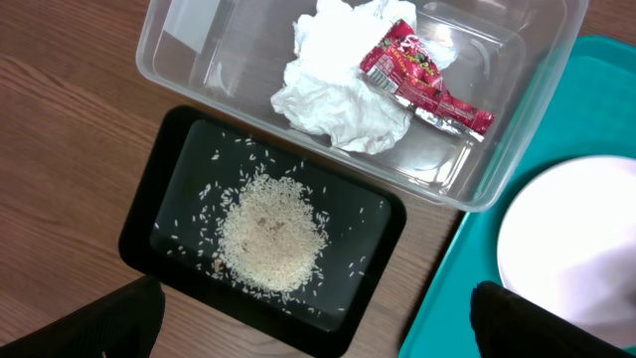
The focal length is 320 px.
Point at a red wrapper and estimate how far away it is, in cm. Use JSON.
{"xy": [398, 66], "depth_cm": 31.3}
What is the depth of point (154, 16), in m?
0.269
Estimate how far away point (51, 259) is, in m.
0.411
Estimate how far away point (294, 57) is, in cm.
35.6
